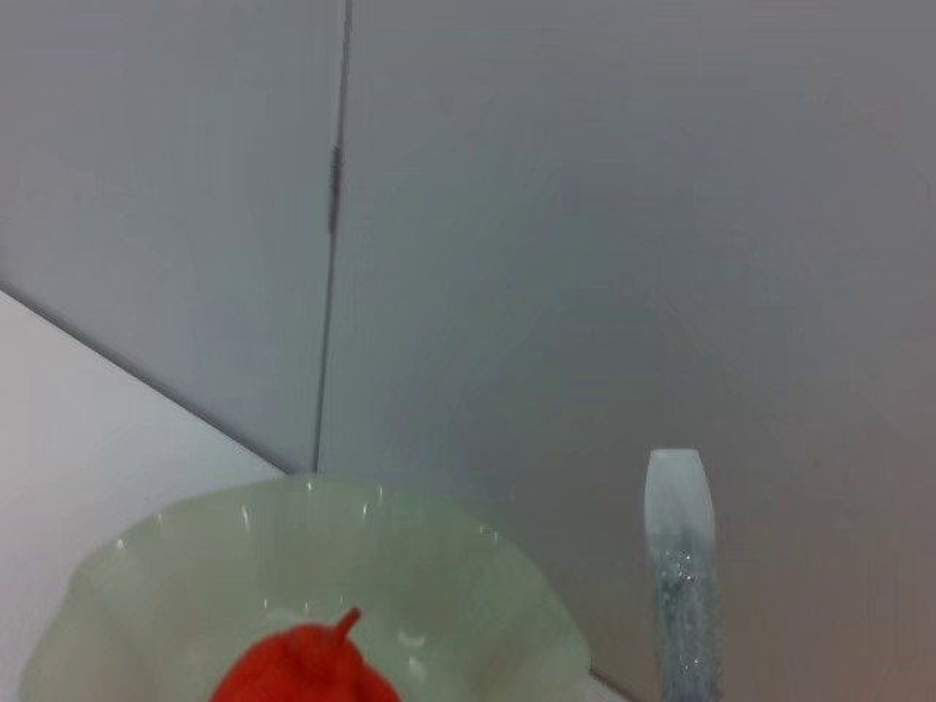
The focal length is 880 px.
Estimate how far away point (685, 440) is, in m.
0.392
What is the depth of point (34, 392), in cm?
60.8
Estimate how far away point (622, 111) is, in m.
0.372
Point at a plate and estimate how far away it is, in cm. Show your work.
Location: (133, 587)
Edges: (68, 588), (550, 588)
Apparent size = 550 − 68 = 482 px
Actual size ≈ 20.8 cm
Depth = focal length × actual size / apparent size = 880 × 20.8 / 482 = 38.0 cm
